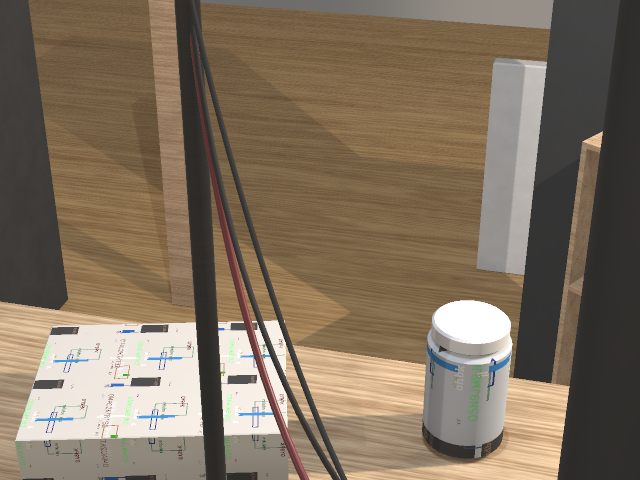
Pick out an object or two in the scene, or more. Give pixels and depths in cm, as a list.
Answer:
- box (148, 405): 87.8 cm

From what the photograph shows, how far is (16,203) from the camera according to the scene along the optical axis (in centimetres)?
254.5

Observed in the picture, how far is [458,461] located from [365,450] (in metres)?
0.079

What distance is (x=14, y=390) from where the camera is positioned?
3.240ft

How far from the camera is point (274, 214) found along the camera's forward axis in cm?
332.6

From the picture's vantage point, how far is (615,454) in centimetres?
45.2

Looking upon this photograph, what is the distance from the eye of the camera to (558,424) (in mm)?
944

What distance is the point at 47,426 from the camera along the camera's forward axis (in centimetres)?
85.4

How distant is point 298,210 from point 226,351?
241.1 centimetres

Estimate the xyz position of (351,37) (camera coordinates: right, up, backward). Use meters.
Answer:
(0.145, 0.929, -4.881)

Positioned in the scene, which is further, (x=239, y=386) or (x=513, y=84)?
(x=513, y=84)

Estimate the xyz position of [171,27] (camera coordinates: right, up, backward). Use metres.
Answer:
(-0.346, 0.495, -2.478)

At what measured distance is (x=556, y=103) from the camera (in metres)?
2.077

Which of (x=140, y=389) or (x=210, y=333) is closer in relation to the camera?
(x=210, y=333)

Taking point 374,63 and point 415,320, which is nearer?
point 415,320

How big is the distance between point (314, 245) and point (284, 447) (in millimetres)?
2301

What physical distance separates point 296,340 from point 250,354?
1775 mm

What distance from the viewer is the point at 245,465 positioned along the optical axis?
0.861 meters
